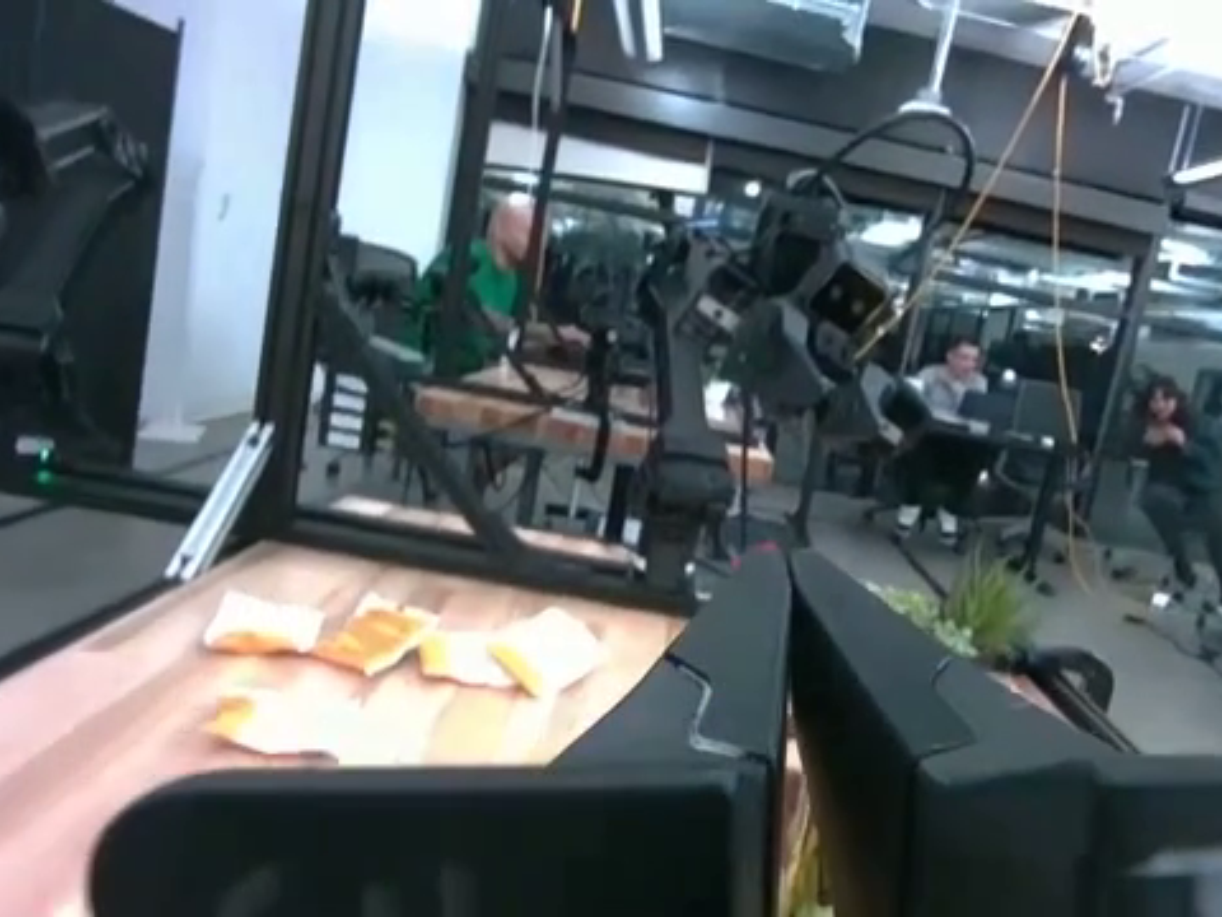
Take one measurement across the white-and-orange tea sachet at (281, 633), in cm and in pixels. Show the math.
Real size ≈ 7.4 cm
Edge pixels: (215, 619), (317, 641)
Size in the image = √((317 − 215)² + (641 − 619)²) = 104 px
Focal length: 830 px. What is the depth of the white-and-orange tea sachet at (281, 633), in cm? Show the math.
Distance = focal length × real size ÷ size in the image = 830 × 7.4 ÷ 104 = 59.1 cm
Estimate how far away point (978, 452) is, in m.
4.261
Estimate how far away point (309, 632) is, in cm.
57.6
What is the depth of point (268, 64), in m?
3.572
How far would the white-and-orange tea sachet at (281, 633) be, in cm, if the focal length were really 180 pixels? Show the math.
Distance = focal length × real size ÷ size in the image = 180 × 7.4 ÷ 104 = 12.8 cm
